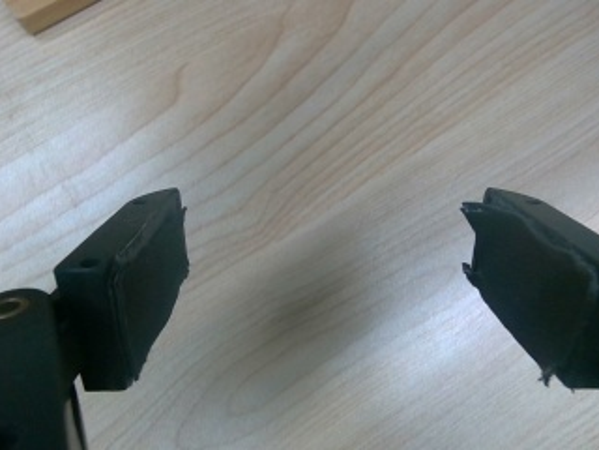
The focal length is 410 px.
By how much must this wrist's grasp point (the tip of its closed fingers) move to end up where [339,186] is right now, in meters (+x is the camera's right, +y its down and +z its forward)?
(0.011, -0.011, 0.059)

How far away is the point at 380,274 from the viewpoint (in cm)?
16.2

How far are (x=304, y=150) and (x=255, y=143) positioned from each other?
0.067ft

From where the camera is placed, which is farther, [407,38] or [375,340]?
[407,38]

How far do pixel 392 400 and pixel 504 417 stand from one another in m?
0.044

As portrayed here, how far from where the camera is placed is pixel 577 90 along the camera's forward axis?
17.7cm

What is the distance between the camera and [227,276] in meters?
0.160

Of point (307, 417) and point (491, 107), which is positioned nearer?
point (307, 417)

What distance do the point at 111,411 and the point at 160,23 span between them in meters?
0.160

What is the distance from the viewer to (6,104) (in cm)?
17.0

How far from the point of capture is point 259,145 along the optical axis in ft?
0.555

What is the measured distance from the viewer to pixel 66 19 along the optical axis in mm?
176

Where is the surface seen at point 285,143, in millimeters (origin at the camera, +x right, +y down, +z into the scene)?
(-6, -34, 170)

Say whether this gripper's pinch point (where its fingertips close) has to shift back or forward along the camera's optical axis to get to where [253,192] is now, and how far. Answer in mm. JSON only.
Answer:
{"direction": "forward", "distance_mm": 58}

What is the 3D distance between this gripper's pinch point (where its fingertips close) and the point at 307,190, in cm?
6.0

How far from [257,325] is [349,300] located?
3.7 centimetres

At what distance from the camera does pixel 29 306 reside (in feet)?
0.227

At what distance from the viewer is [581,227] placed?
0.081m

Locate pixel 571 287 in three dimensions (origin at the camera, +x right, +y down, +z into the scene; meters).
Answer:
(0.049, 0.011, 0.073)

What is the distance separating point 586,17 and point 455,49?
6.5cm

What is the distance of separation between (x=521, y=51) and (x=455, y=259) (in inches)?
3.91

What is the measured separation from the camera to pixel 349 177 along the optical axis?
168 millimetres

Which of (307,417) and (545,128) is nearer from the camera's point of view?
(307,417)

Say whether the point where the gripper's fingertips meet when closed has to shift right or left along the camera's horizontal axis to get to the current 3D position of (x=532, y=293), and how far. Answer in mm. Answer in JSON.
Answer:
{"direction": "right", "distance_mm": 43}

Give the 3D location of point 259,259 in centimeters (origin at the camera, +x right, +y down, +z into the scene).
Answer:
(-1.6, 1.4, 16.2)
